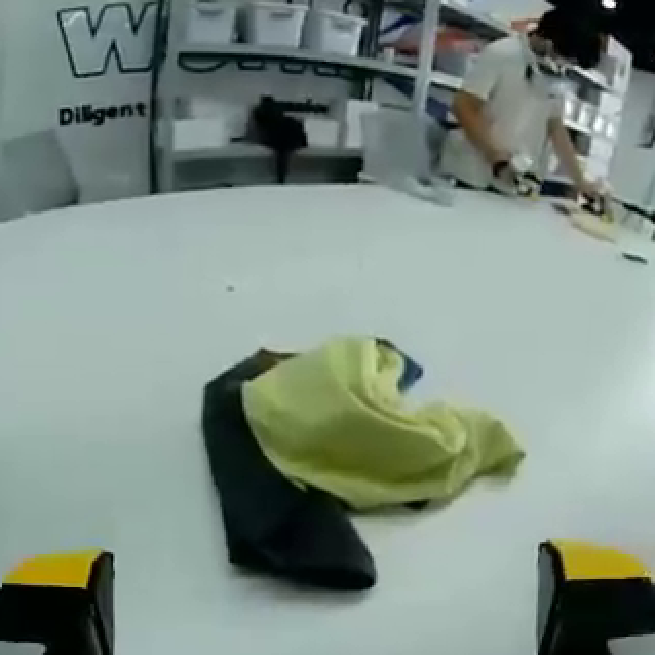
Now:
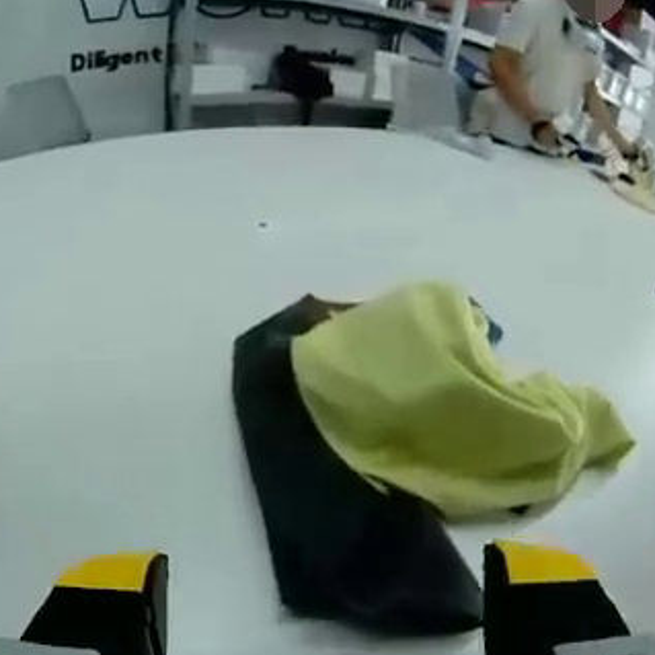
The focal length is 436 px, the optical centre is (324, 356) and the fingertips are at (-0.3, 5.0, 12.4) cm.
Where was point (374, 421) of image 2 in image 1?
[299, 441]
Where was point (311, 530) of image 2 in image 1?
[254, 519]
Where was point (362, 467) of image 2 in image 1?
[291, 473]
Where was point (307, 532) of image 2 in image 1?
[251, 520]
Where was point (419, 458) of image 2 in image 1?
[332, 467]
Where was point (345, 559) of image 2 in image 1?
[274, 532]
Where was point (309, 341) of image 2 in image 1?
[254, 385]
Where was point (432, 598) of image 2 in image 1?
[333, 559]
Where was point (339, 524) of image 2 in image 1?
[273, 513]
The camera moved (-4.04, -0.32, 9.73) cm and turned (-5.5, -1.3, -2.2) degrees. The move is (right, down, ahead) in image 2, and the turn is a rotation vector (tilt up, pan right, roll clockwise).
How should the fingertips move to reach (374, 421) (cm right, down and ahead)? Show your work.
Match in image 1: (299, 441)
Lens distortion: small
With the camera's turn undone = (299, 441) rotated by (5.5, 1.3, 2.2) degrees = (307, 397)
Disparity in x = 307 − 374 = -67 px
Pixels from centre = 307 − 324 = -17 px
Depth = (focal length × move right − pixels from centre × move ahead) / disparity = (436 × (-4.04) − (-17) × 9.73) / (-67) = (-1761.44 − (-165.41)) / (-67) = -1596.03 / (-67) = 23.8 cm
Right of the camera = (x − centre x) × depth / focal length = (374 − 324) × 23.8 / 436 = 2.7 cm
Down from the camera = (y − centre y) × depth / focal length = (421 − 356) × 23.8 / 436 = 3.5 cm
Offset = (right, down, depth) − fingertips = (2.7, 3.5, 23.8) − (-0.3, 5.0, 12.4) = (3.0, -1.5, 11.4) cm
Between the fingers? no
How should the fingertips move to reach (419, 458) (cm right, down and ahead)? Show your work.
Match in image 1: (332, 467)
Lens distortion: small
With the camera's turn undone = (332, 467) rotated by (5.5, 1.3, 2.2) degrees = (338, 424)
Disparity in x = 338 − 419 = -81 px
Pixels from centre = 338 − 324 = 14 px
Depth = (focal length × move right − pixels from centre × move ahead) / disparity = (436 × (-4.04) − 14 × 9.73) / (-81) = (-1761.44 − 136.22) / (-81) = -1897.66 / (-81) = 23.4 cm
Right of the camera ≈ 5.3 cm
Down from the camera ≈ 5.7 cm
Offset = (right, down, depth) − fingertips = (5.3, 5.7, 23.4) − (-0.3, 5.0, 12.4) = (5.6, 0.7, 11.0) cm
Between the fingers? no
